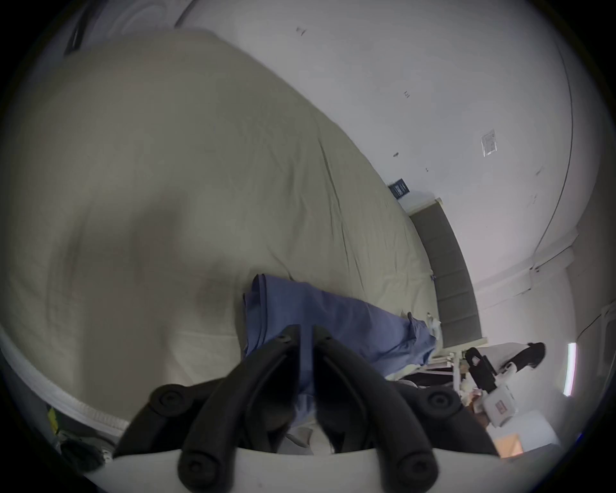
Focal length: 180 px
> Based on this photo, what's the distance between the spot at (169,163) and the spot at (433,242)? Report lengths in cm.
150.4
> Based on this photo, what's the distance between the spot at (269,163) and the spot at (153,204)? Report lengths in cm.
19.8
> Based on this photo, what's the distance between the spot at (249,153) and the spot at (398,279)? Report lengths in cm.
57.3
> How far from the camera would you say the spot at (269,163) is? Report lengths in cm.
28.1
